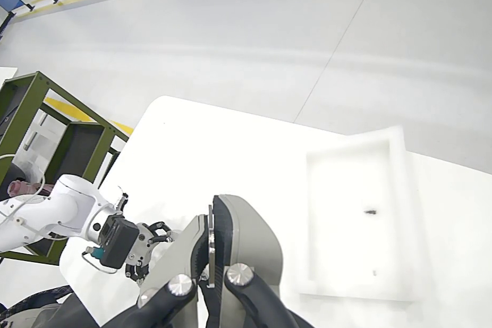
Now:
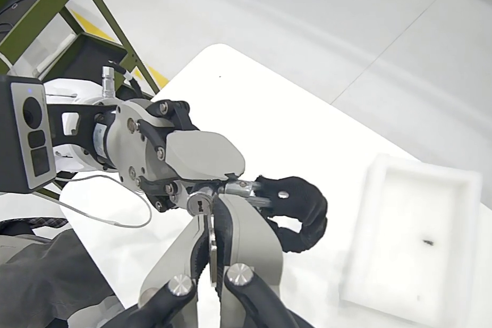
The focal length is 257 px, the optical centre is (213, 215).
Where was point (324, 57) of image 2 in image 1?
[284, 71]
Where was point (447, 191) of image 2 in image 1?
[374, 156]
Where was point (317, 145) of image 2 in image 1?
[251, 154]
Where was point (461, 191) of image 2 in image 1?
[388, 150]
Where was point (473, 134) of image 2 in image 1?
[452, 88]
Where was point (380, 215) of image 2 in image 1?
[318, 200]
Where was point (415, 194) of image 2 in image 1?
[346, 170]
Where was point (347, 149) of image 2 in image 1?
[277, 149]
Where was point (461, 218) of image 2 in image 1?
[393, 177]
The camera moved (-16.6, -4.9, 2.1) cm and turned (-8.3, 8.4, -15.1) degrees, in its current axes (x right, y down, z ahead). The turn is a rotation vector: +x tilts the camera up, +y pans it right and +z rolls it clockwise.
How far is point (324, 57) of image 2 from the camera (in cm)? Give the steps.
In image 1: (284, 71)
Lens distortion: too large to triangulate
Depth by eye ≈ 123.7 cm
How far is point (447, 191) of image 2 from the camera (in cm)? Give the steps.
In image 1: (374, 156)
Lens distortion: too large to triangulate
Depth by eye ≈ 39.6 cm
